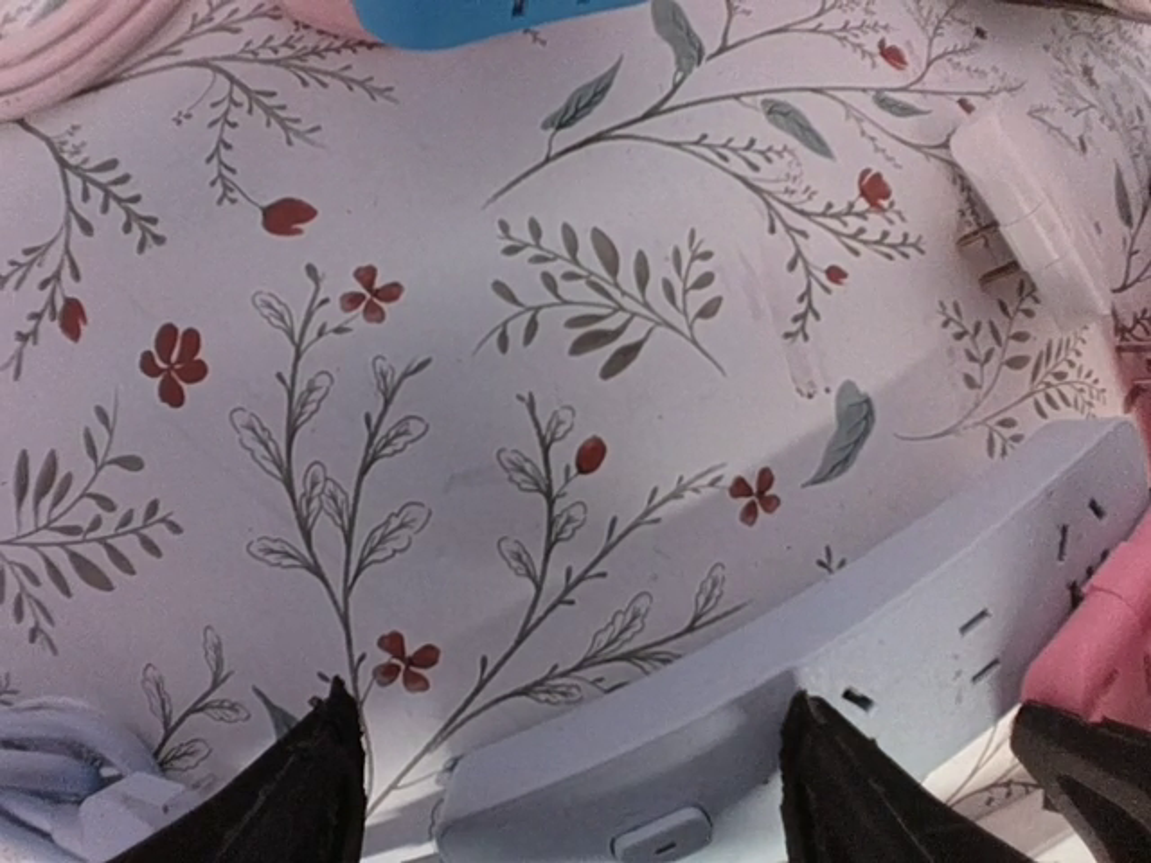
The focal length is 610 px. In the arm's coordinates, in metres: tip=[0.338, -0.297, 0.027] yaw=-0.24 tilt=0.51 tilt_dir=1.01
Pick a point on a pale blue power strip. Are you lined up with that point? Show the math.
Pale blue power strip: at (421, 26)
Spot straight below the gripper: (549, 674)
Offset right in the picture ≈ -0.027 m
Offset up in the picture ≈ 0.118 m
Picture right, in the arm's axes = (cos(yaw), sin(yaw)) = (cos(-0.24), sin(-0.24)) = (0.971, -0.238)
Picture up, in the arm's axes = (-sin(yaw), cos(yaw)) = (0.238, 0.971)
Move = offset right × picture right + offset up × picture up = -0.027 × (0.971, -0.238) + 0.118 × (0.238, 0.971) = (0.002, 0.121) m
Goal = tip + move = (0.338, -0.297) + (0.002, 0.121) = (0.340, -0.176) m
Length of the move = √(0.002² + 0.121²) = 0.121 m
Lined up (within 0.02 m)? 0.121 ≥ 0.02, so no
